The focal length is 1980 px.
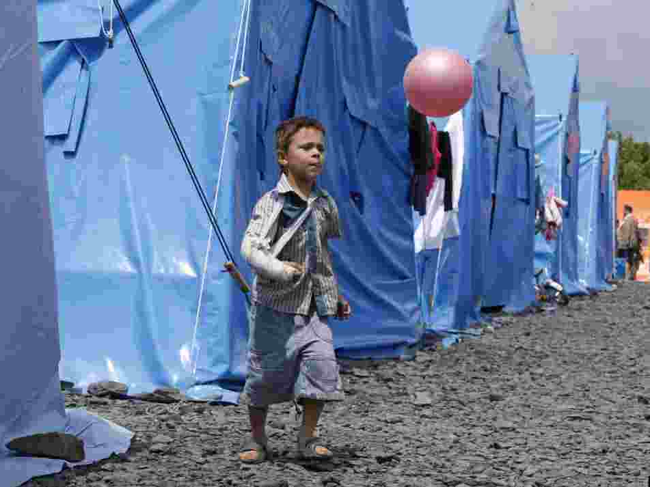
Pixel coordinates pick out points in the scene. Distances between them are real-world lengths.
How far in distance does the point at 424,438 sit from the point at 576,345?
30.2 ft

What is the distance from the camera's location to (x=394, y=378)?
13104 millimetres

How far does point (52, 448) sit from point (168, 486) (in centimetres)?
50

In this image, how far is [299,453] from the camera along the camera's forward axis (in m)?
7.82

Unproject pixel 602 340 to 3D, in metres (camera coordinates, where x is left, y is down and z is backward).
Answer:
(-2.74, 0.96, -19.55)

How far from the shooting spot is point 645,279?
57.9 metres

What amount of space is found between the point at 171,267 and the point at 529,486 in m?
3.84

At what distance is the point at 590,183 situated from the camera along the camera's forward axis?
3858 centimetres

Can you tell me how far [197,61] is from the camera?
1109 centimetres

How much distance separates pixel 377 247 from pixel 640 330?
25.4 feet

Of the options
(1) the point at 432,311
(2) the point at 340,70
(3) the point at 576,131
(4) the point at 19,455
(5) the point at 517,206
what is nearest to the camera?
(4) the point at 19,455

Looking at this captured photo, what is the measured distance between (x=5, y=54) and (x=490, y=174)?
47.5 ft

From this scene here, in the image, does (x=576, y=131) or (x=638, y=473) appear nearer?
(x=638, y=473)

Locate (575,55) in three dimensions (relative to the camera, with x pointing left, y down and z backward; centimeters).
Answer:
(-416, -312, -3287)

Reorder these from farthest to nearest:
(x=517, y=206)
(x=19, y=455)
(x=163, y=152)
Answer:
(x=517, y=206) → (x=163, y=152) → (x=19, y=455)

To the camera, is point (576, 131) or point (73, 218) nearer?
point (73, 218)

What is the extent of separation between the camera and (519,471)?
8.13 meters

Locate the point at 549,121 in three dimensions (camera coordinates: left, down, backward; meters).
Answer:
(-3.52, -1.91, -31.04)

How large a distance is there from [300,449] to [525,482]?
89 centimetres

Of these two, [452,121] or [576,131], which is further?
[576,131]

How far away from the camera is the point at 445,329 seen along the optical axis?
60.8 ft

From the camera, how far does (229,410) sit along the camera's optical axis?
9.99 meters

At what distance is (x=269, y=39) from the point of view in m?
11.6
